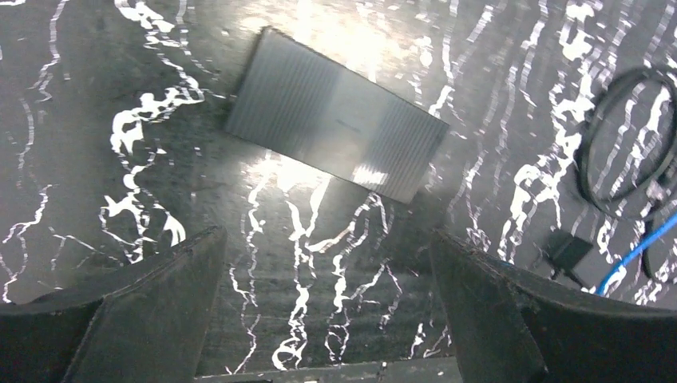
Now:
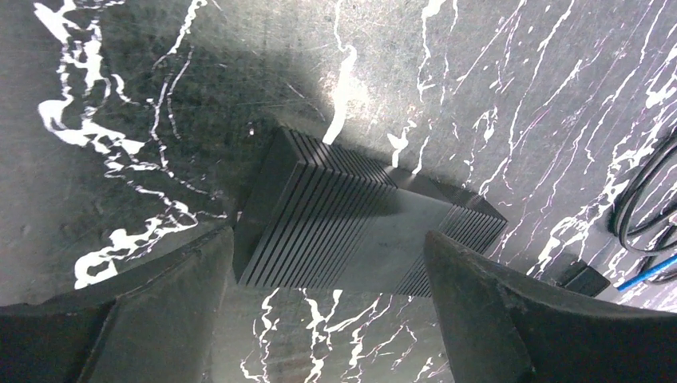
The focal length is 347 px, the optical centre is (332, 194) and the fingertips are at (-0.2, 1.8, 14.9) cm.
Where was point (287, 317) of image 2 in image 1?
[271, 220]
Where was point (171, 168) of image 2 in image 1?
[189, 48]
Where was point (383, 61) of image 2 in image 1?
out of view
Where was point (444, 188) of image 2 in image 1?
[390, 93]
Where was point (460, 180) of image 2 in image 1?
[410, 100]
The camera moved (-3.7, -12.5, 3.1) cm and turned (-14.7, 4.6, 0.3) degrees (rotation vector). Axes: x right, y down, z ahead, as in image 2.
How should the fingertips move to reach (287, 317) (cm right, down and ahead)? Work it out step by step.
In image 1: (271, 220)
Lens distortion: small
Without the rotation = (271, 220) rotated by (14.7, -4.6, -0.3) degrees = (240, 130)
Shift in y = 130 − 317 = -187 px
Pixels from centre = 130 − 194 = -64 px
Depth = (focal length × move down − pixels from centre × move ahead) / shift = (347 × (-12.5) − (-64) × 3.1) / (-187) = (-4337.5 − (-198.4)) / (-187) = -4139.1 / (-187) = 22.1 cm
Right of the camera = (x − centre x) × depth / focal length = (287 − 332) × 22.1 / 347 = -2.9 cm
Down from the camera = (y − centre y) × depth / focal length = (317 − 194) × 22.1 / 347 = 7.8 cm
Offset = (right, down, depth) − fingertips = (-2.9, 7.8, 22.1) − (-0.2, 1.8, 14.9) = (-2.7, 6.0, 7.2) cm
Between the fingers? no
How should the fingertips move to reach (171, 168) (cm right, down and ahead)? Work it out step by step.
In image 1: (189, 48)
Lens distortion: small
Without the rotation = (189, 48) rotated by (14.7, -4.6, -0.3) degrees = (126, -81)
Shift in y = -81 − 168 = -249 px
Pixels from centre = -81 − 194 = -275 px
Depth = (focal length × move down − pixels from centre × move ahead) / shift = (347 × (-12.5) − (-275) × 3.1) / (-249) = (-4337.5 − (-852.5)) / (-249) = -3485 / (-249) = 14.0 cm
Right of the camera = (x − centre x) × depth / focal length = (171 − 332) × 14.0 / 347 = -6.5 cm
Down from the camera = (y − centre y) × depth / focal length = (168 − 194) × 14.0 / 347 = -1.0 cm
Offset = (right, down, depth) − fingertips = (-6.5, -1.0, 14.0) − (-0.2, 1.8, 14.9) = (-6.3, -2.8, -0.9) cm
Between the fingers? no
